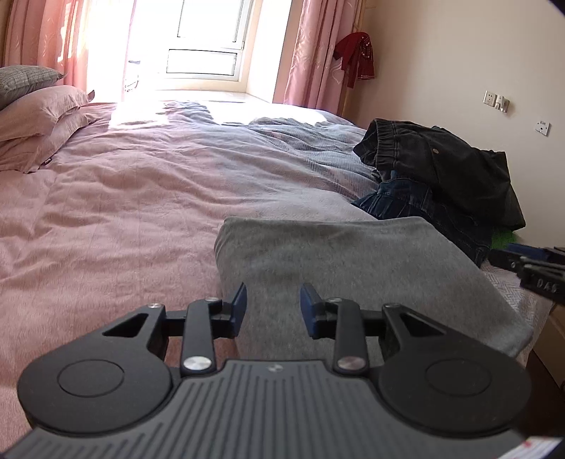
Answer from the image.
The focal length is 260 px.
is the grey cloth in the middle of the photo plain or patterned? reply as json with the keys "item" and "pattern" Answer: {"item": "grey cloth", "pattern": "plain"}
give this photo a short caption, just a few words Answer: gripper reaching over clothes on a bed
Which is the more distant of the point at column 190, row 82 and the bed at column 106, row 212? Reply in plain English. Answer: I think the point at column 190, row 82.
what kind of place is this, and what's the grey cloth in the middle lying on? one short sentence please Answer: it's a bedroom, and the grey cloth is lying on a bed with a pinkish cover.
